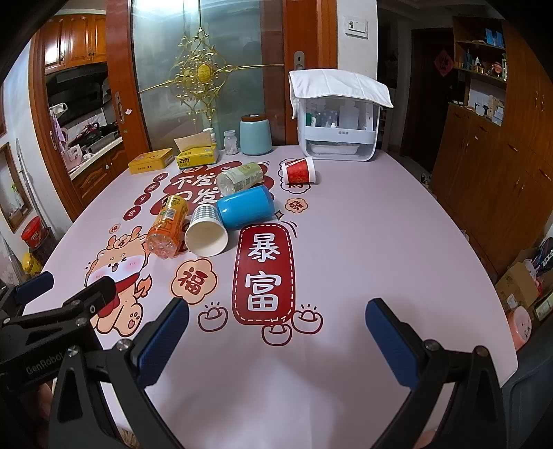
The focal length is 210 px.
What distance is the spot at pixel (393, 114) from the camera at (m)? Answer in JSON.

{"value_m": 2.427}

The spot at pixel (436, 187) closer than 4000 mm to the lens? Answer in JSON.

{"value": true}

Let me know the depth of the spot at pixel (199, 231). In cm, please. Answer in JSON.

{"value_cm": 33.2}

